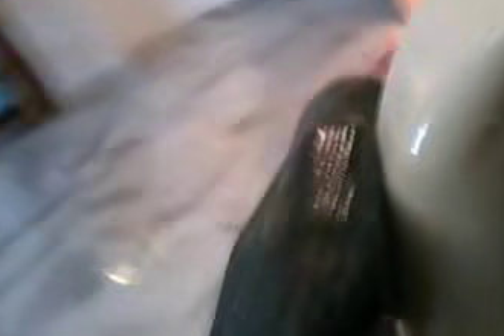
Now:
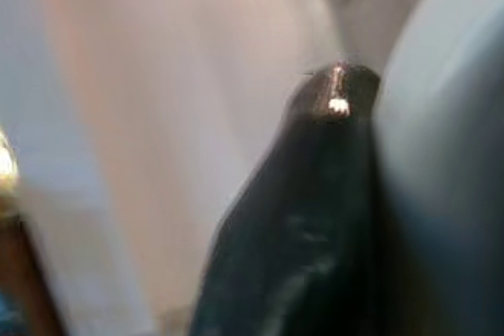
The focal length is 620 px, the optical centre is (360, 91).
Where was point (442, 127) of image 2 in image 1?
moved
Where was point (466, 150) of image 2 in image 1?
moved
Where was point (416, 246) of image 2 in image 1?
on the gripper
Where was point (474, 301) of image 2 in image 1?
on the gripper
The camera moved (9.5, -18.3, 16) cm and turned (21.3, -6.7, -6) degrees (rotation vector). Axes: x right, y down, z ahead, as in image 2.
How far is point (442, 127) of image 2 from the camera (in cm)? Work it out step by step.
Same point in image 1: it moved, so can't triangulate
Estimated depth ≈ 6.4 cm
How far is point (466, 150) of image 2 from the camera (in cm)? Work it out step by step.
Same point in image 1: it moved, so can't triangulate
Estimated depth ≈ 6.3 cm
